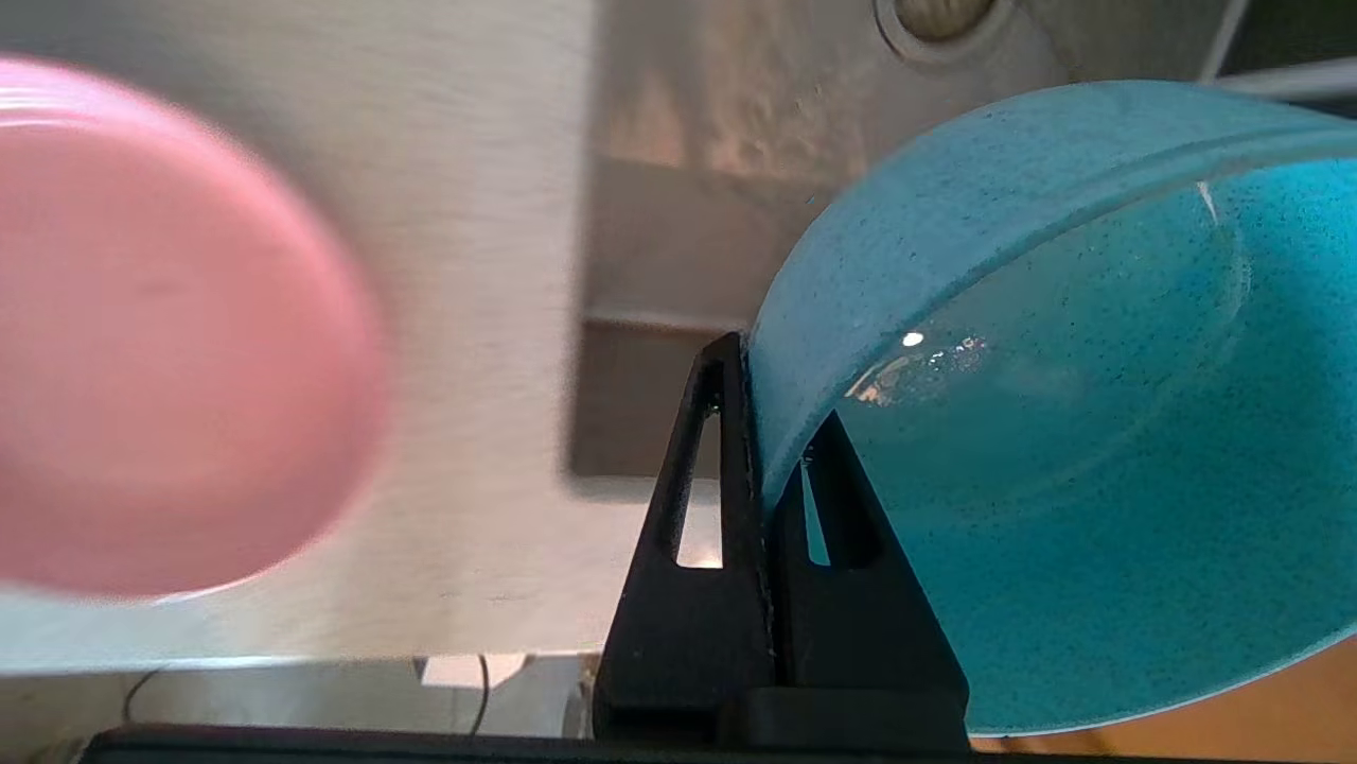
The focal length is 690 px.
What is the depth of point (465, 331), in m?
0.29
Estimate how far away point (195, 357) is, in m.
0.26
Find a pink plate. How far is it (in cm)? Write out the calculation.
Location: (195, 369)
Edges: (193, 118), (193, 590)
Size in the image = 590 − 118 = 472 px
Real size ≈ 18.0 cm
Distance from the camera = focal length × real size ÷ size in the image = 690 × 18.0 ÷ 472 = 26.3 cm
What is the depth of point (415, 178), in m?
0.26
